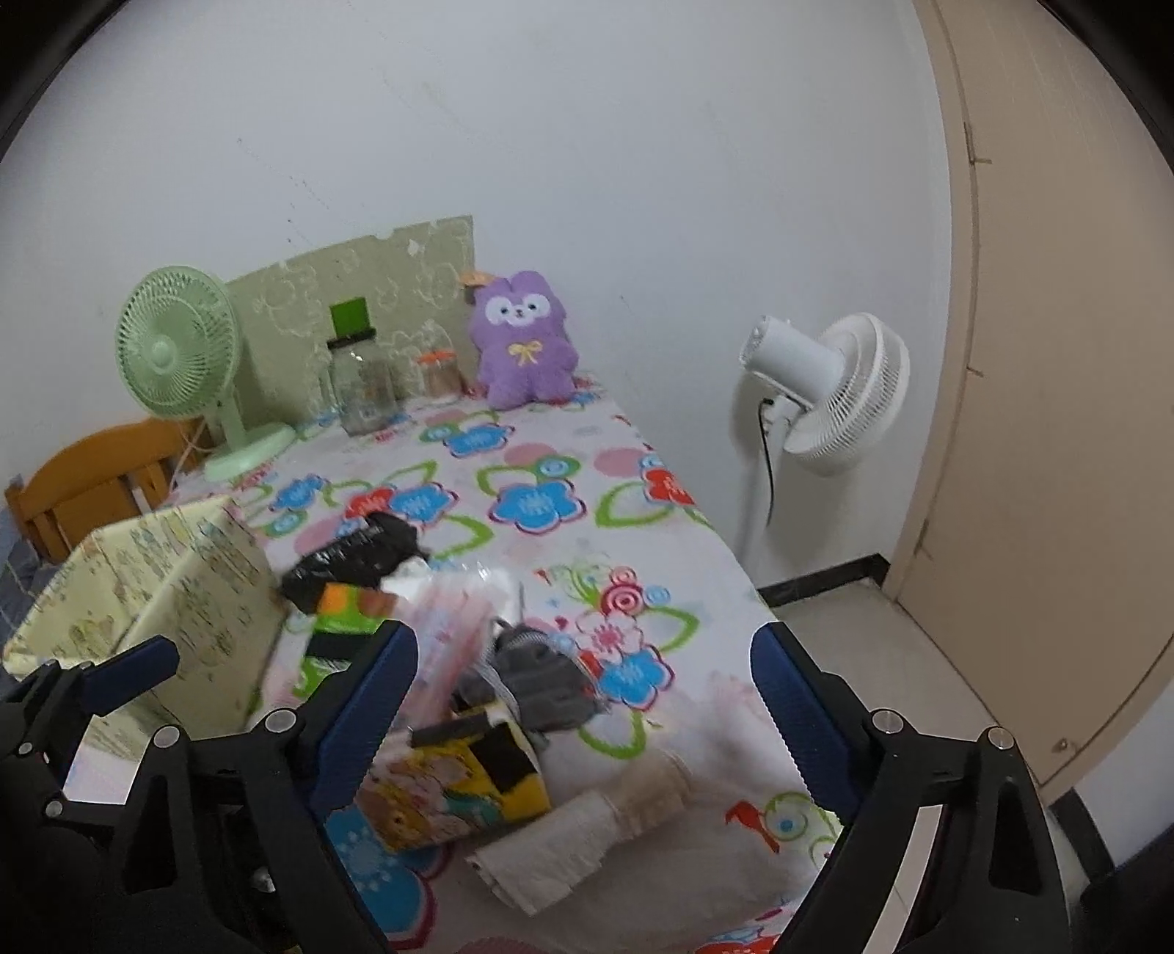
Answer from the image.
(1) The purple plush rabbit at column 515, row 326 is where the box at column 226, row 581 needs to go. Does it have to move closer to the camera or farther from the camera?
Solution: farther
(2) Taking the purple plush rabbit at column 515, row 326 as reference, does the box at column 226, row 581 lie to the right or left of it in the picture?
Solution: left
(3) Is the purple plush rabbit at column 515, row 326 wider than what fits between fingers that open to 5 centimetres? Answer yes or no.
Solution: yes
(4) is the purple plush rabbit at column 515, row 326 down or up from the box at column 226, row 581 in the frame
Solution: up
